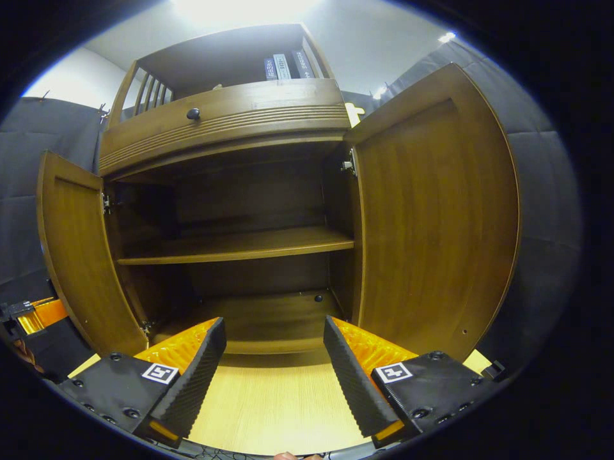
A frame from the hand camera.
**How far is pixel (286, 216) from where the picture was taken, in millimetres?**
Estimated at 679 millimetres.

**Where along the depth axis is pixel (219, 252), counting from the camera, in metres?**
0.365 metres from the camera.

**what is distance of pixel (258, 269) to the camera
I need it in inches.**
Estimated at 27.7 inches.

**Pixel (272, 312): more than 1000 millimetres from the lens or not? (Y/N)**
N

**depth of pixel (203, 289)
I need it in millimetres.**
The depth is 686 millimetres.

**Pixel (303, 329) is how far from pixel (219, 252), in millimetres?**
~321 millimetres

